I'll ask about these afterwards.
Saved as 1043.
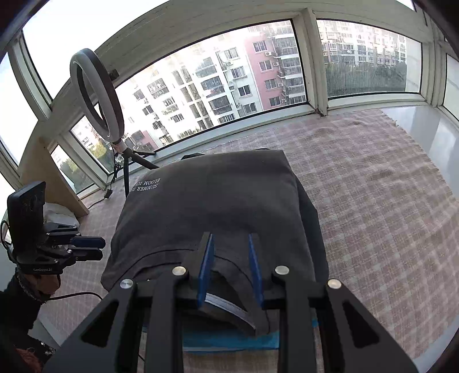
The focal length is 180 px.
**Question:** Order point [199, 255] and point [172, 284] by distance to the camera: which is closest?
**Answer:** point [172, 284]

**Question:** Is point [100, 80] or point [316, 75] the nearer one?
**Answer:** point [100, 80]

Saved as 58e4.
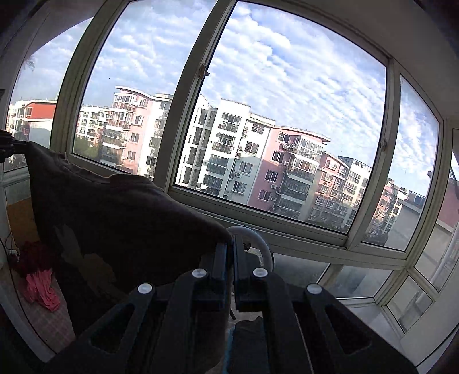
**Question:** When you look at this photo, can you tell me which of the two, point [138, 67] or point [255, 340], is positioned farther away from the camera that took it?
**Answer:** point [138, 67]

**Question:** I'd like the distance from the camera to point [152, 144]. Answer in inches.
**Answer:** 25.2

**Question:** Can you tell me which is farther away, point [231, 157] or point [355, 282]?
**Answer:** point [355, 282]

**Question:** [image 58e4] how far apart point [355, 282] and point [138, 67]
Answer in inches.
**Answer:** 66.3

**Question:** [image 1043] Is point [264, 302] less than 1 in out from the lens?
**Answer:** No

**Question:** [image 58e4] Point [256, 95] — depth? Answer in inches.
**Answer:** 23.0

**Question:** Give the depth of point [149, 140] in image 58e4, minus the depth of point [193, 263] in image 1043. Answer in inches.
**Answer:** 21.8

